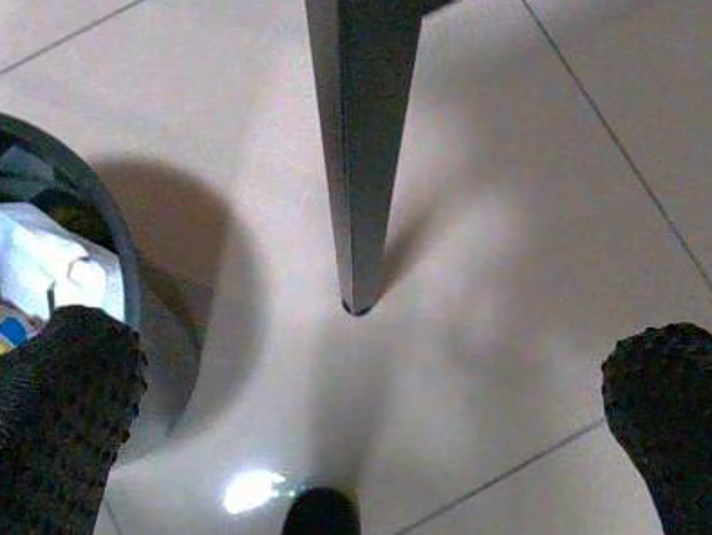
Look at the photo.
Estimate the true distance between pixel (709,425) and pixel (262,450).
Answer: around 0.57 m
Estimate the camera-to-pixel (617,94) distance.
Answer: around 0.67 m
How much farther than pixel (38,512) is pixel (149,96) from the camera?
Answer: around 0.62 m
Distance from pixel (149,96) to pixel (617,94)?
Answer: around 0.43 m
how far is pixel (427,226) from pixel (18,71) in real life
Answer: around 0.42 m
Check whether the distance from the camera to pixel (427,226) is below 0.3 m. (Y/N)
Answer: N
